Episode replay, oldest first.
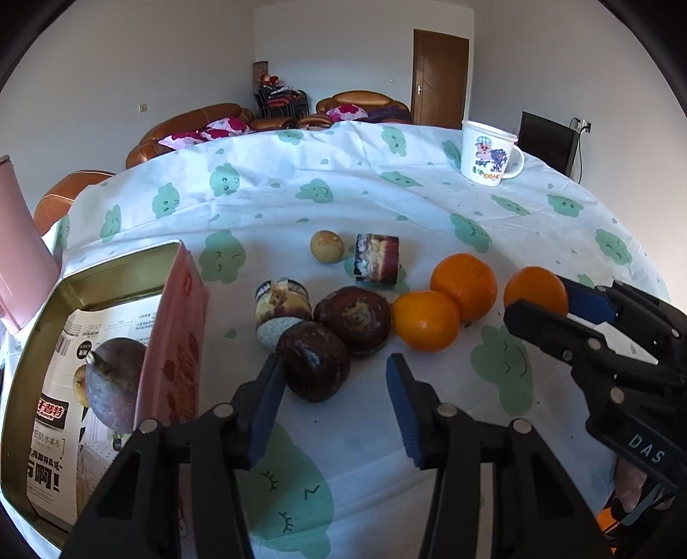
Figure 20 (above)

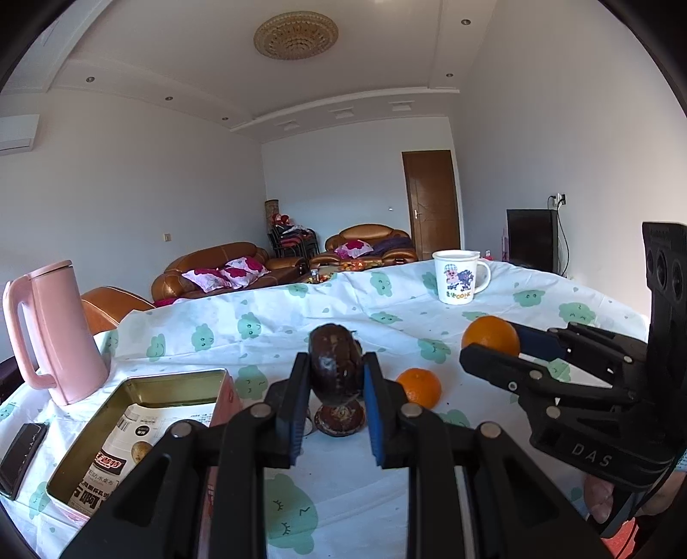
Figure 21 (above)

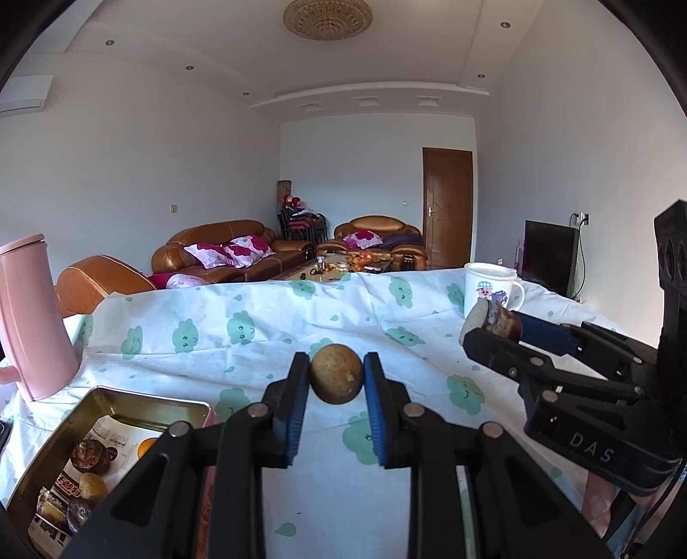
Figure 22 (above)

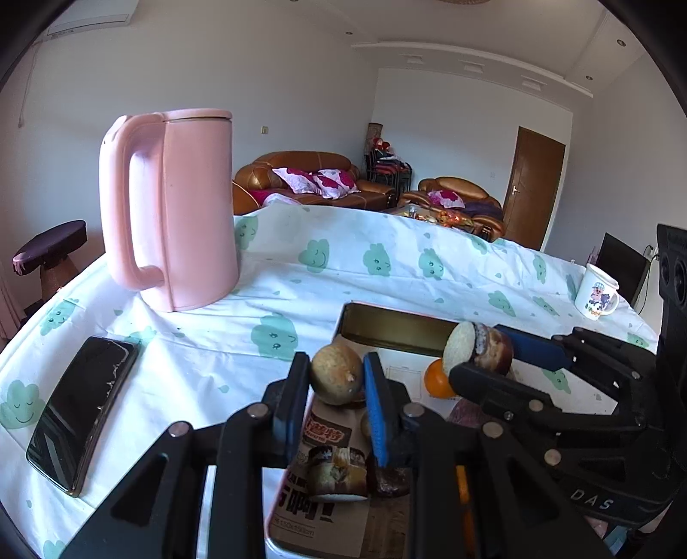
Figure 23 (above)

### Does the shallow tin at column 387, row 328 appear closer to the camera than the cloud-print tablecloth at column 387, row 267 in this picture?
Yes

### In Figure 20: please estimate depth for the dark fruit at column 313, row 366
11.2 centimetres

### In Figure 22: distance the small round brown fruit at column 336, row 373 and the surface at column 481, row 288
36.5 centimetres

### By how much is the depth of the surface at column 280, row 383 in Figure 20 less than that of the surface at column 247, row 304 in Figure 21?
37.8 centimetres

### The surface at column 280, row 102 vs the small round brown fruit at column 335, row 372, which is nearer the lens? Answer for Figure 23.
The small round brown fruit at column 335, row 372

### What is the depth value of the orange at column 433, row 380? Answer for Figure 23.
19.0 centimetres

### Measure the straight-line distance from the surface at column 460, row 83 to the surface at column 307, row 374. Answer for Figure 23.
501.4 centimetres

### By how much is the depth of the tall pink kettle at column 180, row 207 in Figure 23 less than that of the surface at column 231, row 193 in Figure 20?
9.7 centimetres

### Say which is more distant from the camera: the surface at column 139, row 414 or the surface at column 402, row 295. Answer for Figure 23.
The surface at column 402, row 295

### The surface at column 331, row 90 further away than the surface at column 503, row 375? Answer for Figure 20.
Yes

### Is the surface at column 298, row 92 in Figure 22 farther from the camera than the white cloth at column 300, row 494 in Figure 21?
Yes

